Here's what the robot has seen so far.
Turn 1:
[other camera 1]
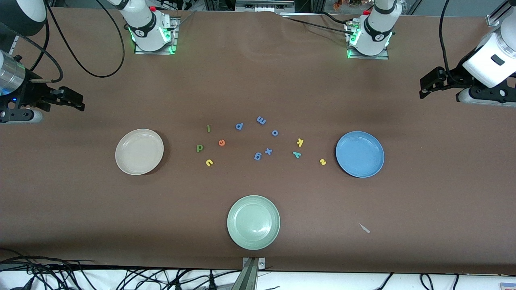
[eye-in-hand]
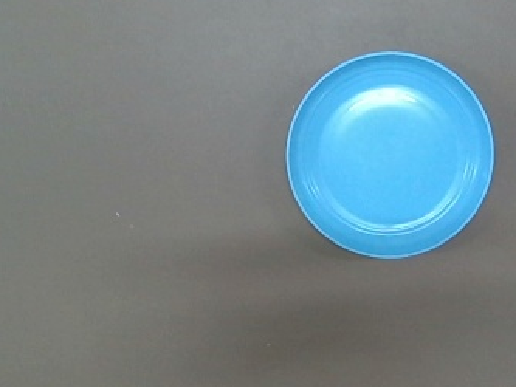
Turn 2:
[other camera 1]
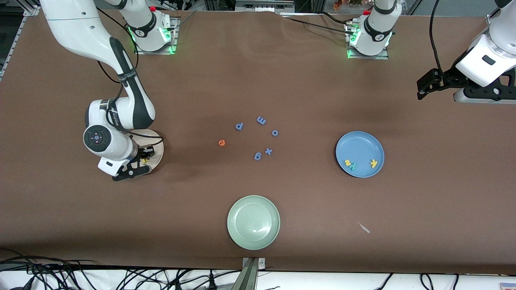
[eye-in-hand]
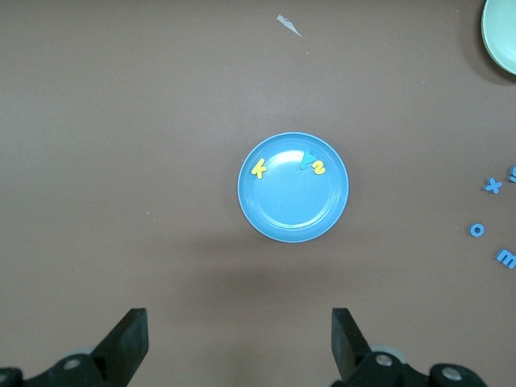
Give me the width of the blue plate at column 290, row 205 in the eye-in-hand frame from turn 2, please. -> Around 19.9 cm.
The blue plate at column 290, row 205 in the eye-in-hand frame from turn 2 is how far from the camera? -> Around 57.4 cm.
